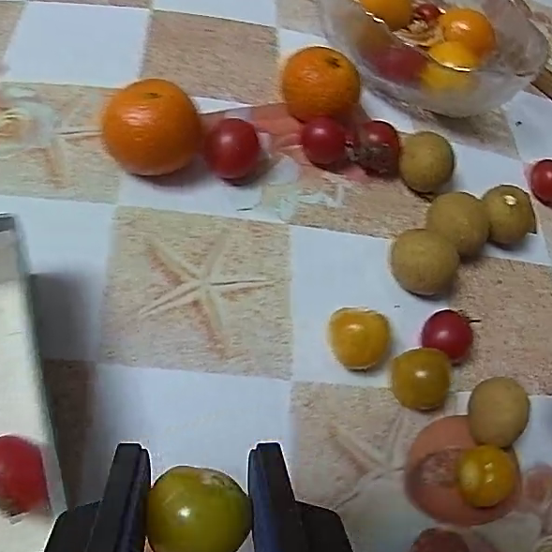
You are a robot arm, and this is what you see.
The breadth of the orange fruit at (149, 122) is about 3.6 cm.
